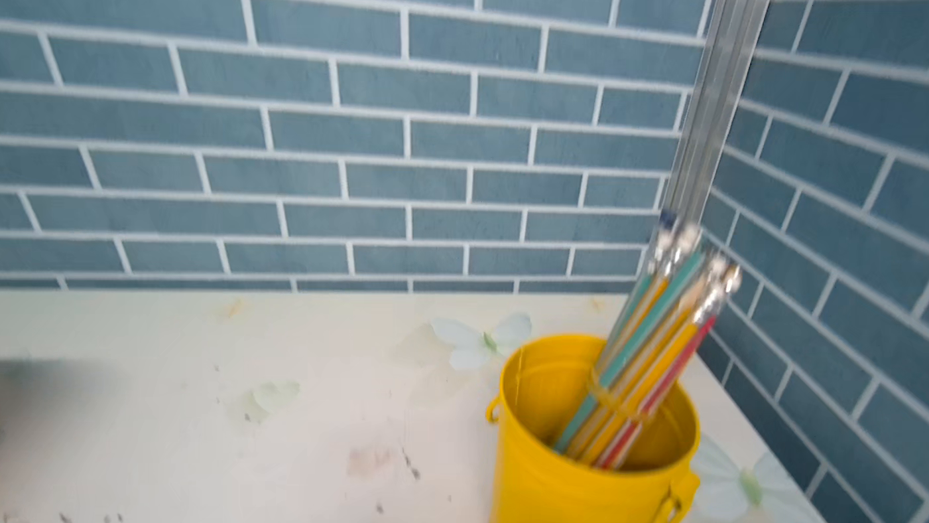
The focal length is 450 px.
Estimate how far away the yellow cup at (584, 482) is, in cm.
20.3
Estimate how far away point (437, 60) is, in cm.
41.4
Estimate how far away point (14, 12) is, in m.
0.352
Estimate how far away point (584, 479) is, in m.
0.183
